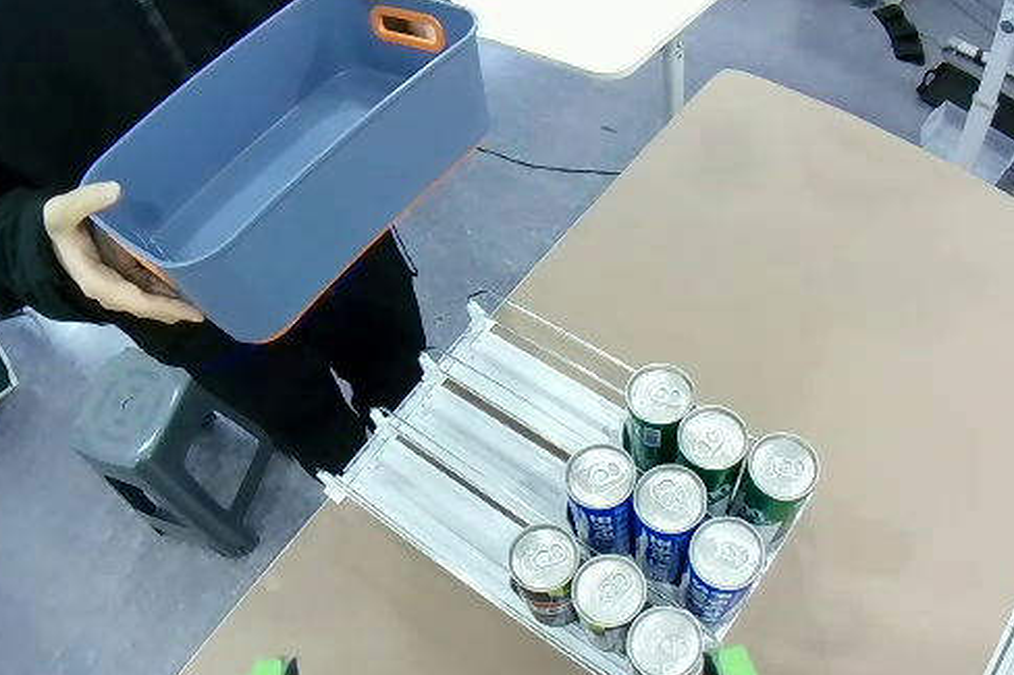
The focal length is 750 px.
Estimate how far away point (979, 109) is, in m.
1.387
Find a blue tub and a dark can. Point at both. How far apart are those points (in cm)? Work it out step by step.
Blue tub: pixel (304, 138), depth ≈ 56.5 cm
Dark can: pixel (599, 470), depth ≈ 52.9 cm
Gap across the image ≈ 35.4 cm
Depth gap = 56.5 − 52.9 = 3.6 cm
Distance = √(gap across the image² + depth gap²) = √(35.4² + 3.6²) = 35.6 cm
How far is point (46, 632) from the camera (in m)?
1.660
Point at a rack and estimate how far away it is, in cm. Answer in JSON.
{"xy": [456, 470], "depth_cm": 69.8}
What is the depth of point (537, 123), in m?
2.239
